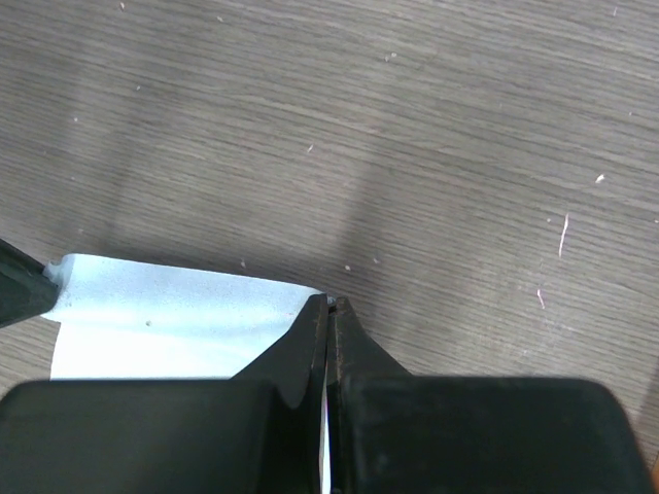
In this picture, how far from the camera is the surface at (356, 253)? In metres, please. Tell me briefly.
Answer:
The surface at (356, 253) sits about 0.184 m away.
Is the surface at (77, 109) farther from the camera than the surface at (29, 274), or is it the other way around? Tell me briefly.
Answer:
The surface at (77, 109) is farther.
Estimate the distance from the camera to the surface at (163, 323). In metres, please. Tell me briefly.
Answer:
The surface at (163, 323) sits about 0.179 m away.
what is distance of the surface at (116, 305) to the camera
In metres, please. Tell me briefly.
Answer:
Approximately 0.180 m.
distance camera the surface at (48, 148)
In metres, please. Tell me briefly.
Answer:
It's roughly 0.201 m from the lens.
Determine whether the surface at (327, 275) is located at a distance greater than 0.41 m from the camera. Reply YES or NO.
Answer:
NO
